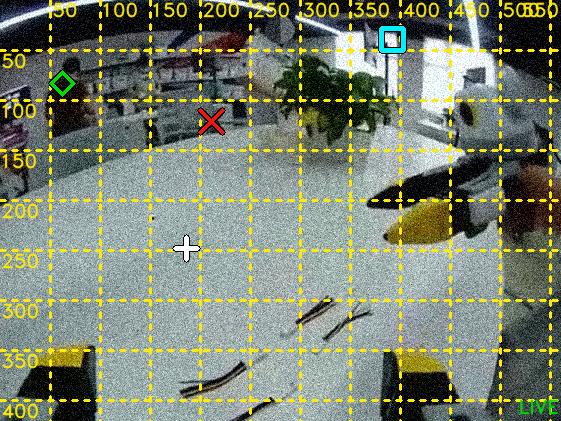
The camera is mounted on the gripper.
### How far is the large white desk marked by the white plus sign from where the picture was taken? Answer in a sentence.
Along the camera's viewing axis, the large white desk marked by the white plus sign is 37 centimetres out.

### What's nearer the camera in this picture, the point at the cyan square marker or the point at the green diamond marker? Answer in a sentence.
Between the point at the cyan square marker and the point at the green diamond marker, the one that comes first in depth is the point at the green diamond marker.

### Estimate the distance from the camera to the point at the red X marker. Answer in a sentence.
The estimated depth of the point at the red X marker from the camera is 220 centimetres.

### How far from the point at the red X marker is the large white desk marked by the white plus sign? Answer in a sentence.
From the large white desk marked by the white plus sign to the point at the red X marker it is 209 centimetres.

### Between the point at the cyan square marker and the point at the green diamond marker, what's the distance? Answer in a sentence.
Taking depth into account, the point at the cyan square marker and the point at the green diamond marker are 614 centimetres apart.

